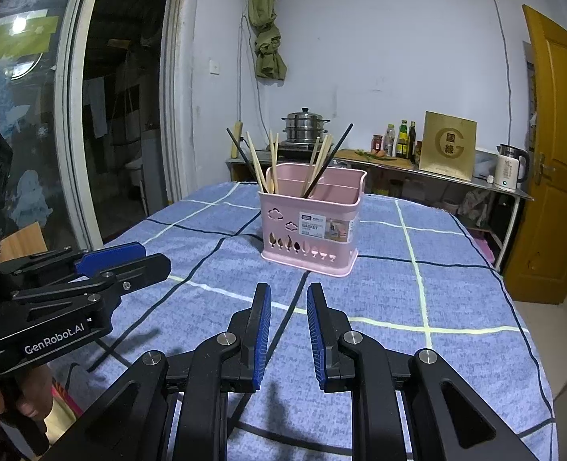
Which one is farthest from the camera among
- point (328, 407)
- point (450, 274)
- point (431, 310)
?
point (450, 274)

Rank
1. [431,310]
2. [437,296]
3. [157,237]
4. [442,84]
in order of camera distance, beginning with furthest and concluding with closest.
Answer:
[442,84]
[157,237]
[437,296]
[431,310]

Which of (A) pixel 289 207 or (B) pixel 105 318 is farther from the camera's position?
(A) pixel 289 207

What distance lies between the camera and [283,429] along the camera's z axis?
151mm

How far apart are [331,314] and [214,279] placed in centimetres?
27.7

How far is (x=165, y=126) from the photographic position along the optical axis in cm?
122.1

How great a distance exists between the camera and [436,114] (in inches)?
36.77

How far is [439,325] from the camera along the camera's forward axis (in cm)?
23.9

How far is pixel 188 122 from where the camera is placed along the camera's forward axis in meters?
1.17

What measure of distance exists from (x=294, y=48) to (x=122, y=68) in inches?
90.15

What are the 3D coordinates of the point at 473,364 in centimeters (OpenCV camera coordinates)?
(20.5, 14.6, 17.7)

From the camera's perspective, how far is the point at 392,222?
52.3cm

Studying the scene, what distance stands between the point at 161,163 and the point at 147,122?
1.27 meters

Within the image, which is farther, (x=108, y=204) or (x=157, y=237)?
(x=108, y=204)

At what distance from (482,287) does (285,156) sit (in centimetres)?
125.4

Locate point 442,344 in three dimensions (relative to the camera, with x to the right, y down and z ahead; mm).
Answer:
(179, 129, 213)

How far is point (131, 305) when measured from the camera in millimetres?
277

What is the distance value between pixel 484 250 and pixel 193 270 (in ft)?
5.01

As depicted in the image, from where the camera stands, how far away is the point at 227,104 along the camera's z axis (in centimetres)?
134.5

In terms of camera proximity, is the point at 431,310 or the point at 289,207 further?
the point at 289,207

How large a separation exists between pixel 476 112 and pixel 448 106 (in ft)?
0.70

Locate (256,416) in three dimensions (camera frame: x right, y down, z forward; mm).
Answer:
(-23, 156, 163)

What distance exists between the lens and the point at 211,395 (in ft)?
0.18
